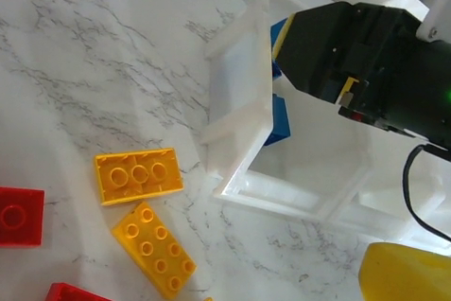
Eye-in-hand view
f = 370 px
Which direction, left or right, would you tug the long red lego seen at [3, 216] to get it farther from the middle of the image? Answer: left
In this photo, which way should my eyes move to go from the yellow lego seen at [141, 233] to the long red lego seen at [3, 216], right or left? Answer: left
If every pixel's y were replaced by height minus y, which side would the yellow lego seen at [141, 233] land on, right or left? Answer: left
